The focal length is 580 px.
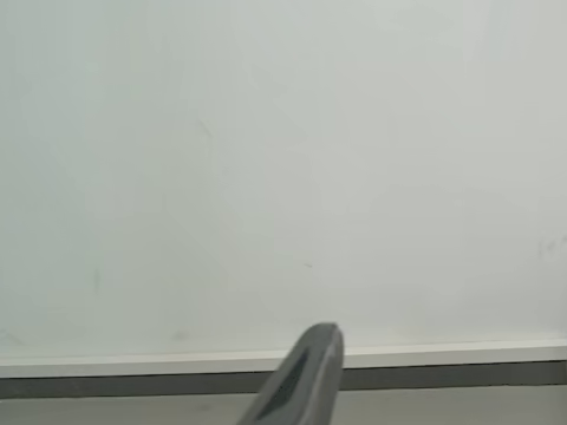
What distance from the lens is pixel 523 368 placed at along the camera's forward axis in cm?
66.1

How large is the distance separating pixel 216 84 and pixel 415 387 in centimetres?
42.8

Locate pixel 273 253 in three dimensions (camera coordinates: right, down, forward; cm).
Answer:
(-1.2, 4.8, 71.2)

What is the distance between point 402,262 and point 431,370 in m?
0.158

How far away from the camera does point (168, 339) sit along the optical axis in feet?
2.696

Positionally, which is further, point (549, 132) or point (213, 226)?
point (213, 226)

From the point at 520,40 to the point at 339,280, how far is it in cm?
33.4

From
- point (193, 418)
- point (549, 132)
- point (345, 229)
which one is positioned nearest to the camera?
point (549, 132)

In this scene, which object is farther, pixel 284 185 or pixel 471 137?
pixel 284 185

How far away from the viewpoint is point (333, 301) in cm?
71.6

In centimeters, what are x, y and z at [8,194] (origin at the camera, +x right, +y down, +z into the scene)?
(-30.7, -1.5, 79.1)

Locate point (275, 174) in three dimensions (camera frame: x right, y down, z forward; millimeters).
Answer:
(-6, -40, 666)

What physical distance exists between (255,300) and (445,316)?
0.236 m

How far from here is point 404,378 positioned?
726 mm

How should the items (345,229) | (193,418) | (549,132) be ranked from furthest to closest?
1. (193,418)
2. (345,229)
3. (549,132)

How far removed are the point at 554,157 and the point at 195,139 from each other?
0.377m

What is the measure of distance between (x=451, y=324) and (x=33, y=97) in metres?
0.513

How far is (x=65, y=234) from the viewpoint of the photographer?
793 mm

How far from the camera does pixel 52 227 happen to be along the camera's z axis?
2.605 ft

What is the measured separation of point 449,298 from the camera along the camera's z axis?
661 mm

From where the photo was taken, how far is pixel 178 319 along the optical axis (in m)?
0.801

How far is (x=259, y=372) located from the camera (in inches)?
31.06

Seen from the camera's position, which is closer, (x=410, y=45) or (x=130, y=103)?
(x=410, y=45)
